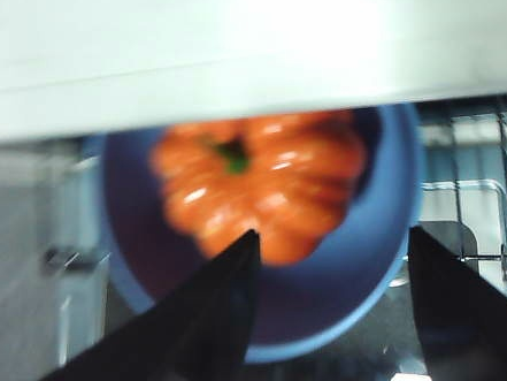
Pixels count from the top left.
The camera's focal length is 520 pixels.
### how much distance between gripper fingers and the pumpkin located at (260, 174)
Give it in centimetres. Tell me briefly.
Roughly 6.5 cm.

